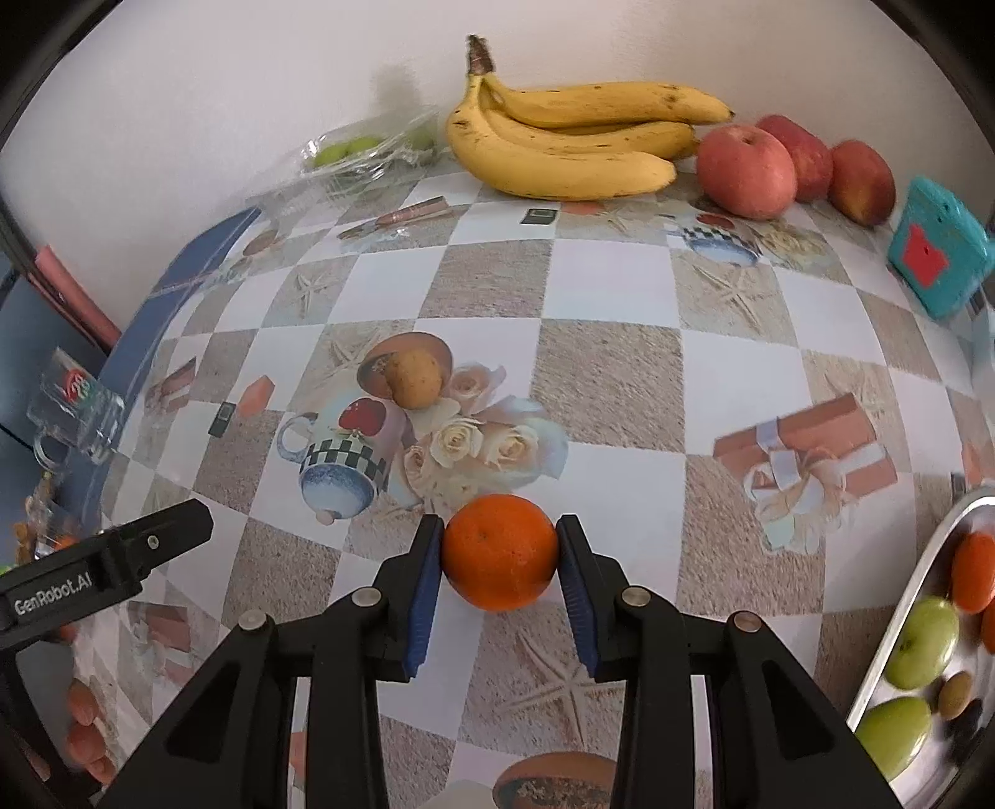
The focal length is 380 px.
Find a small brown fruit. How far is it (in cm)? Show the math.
Position in the image: (412, 374)
Endpoints: (403, 351), (426, 407)
Apparent size = √((426 - 403)² + (407 - 351)²) = 61 px
Actual size ≈ 2.6 cm
Distance = focal length · actual size / apparent size = 380 · 2.6 / 61 = 16.2 cm
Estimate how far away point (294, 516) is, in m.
0.16
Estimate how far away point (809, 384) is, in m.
0.13
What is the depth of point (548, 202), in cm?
22.5
